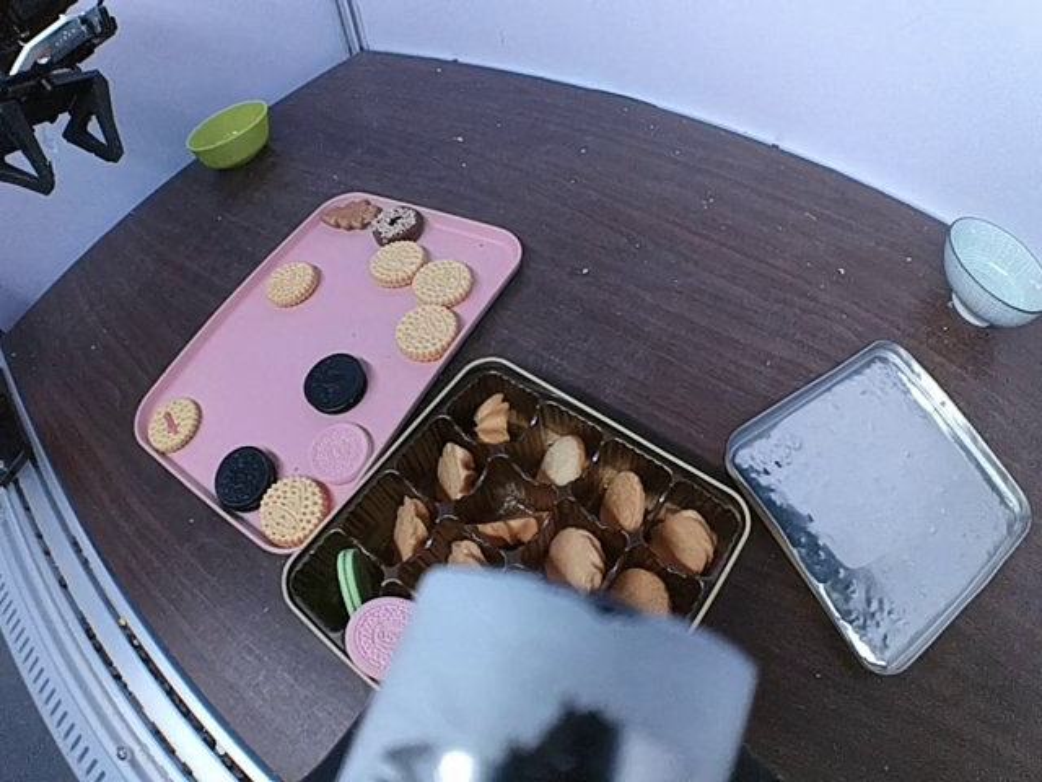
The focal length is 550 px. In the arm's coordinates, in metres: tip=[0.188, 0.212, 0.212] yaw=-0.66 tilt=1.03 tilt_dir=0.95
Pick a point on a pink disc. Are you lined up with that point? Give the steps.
Pink disc: pixel (378, 623)
Spot straight below the gripper: (567, 713)
Gap right in the image ≈ -0.087 m
Gap up in the image ≈ 0.040 m
Image right, in the arm's axes = (cos(yaw), sin(yaw)) = (cos(-0.66), sin(-0.66)) = (0.790, -0.613)
Image up, in the arm's axes = (-sin(yaw), cos(yaw)) = (0.613, 0.790)
Move = gap right × image right + gap up × image up = -0.087 × (0.790, -0.613) + 0.040 × (0.613, 0.790) = (-0.044, 0.085) m
Goal = tip + move = (0.188, 0.212) + (-0.044, 0.085) = (0.144, 0.297) m
Distance to move = √((-0.044)² + 0.085²) = 0.096 m
Lined up (within 0.02 m)? 0.096 ≥ 0.02, so no
